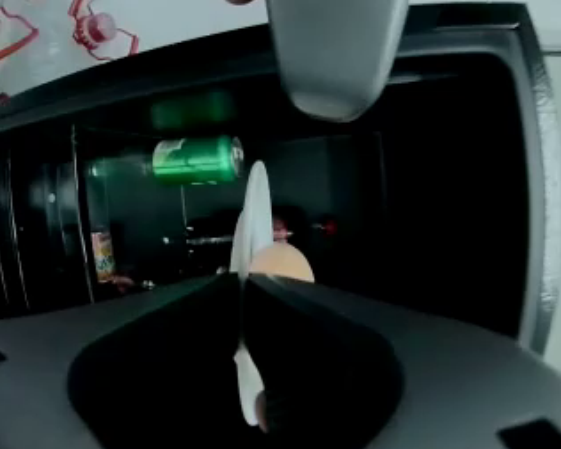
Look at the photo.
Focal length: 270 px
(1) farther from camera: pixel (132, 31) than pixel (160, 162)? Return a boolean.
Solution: True
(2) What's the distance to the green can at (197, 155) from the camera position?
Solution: Roughly 31.7 cm
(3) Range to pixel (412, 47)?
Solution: Roughly 12.6 cm
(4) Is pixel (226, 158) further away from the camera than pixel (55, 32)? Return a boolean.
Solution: False
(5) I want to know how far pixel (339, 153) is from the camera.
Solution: Roughly 45.0 cm
